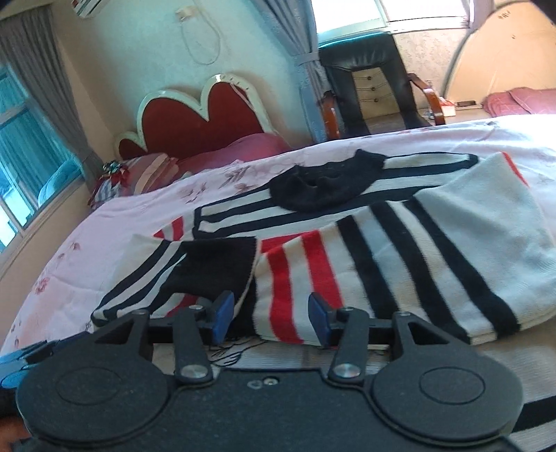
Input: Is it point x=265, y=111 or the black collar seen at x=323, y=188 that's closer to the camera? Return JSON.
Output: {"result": "black collar seen at x=323, y=188"}
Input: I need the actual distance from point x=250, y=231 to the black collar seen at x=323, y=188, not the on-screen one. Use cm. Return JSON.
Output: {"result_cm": 10.2}
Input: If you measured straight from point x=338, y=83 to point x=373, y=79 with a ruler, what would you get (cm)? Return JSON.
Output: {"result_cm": 19.4}
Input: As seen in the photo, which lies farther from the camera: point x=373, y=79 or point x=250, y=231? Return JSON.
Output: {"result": "point x=373, y=79"}
